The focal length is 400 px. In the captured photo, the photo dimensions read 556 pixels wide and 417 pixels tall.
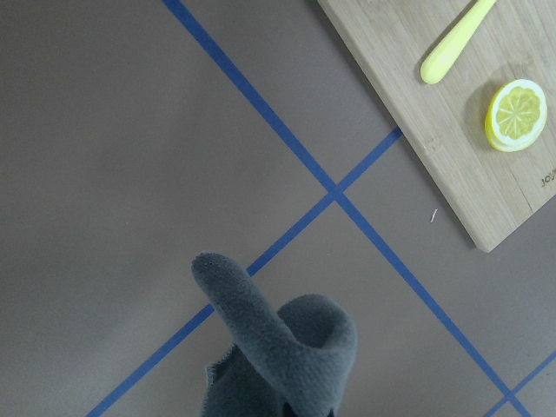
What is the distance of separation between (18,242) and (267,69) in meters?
0.237

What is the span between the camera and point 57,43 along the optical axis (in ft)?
0.920

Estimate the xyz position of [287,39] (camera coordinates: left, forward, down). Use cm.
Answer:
(-0.8, 31.9, -13.5)

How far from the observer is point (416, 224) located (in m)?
0.404

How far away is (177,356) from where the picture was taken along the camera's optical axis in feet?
1.244

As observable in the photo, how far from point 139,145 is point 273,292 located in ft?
0.588

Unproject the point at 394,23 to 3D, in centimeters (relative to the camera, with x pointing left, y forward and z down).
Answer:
(-9.3, 32.3, -15.0)

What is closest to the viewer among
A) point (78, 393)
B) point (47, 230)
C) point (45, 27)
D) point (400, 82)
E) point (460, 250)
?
point (45, 27)

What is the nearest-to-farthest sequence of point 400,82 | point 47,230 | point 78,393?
point 47,230 < point 400,82 < point 78,393

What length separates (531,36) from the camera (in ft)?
1.173

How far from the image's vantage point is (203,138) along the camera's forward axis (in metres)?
0.325

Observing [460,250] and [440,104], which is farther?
[460,250]

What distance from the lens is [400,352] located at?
1.476ft

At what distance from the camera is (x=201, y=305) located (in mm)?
370

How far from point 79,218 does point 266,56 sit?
0.641ft

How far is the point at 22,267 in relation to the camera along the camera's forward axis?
31.9 centimetres

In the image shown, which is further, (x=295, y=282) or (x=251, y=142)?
(x=295, y=282)

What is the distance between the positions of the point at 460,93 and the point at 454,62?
27 mm

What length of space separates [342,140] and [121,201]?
19.3 centimetres

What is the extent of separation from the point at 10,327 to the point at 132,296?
9.8cm

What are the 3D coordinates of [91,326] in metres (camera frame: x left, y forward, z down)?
(0.161, 0.348, 0.099)

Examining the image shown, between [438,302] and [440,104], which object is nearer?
[440,104]

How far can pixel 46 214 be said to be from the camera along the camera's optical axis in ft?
1.023
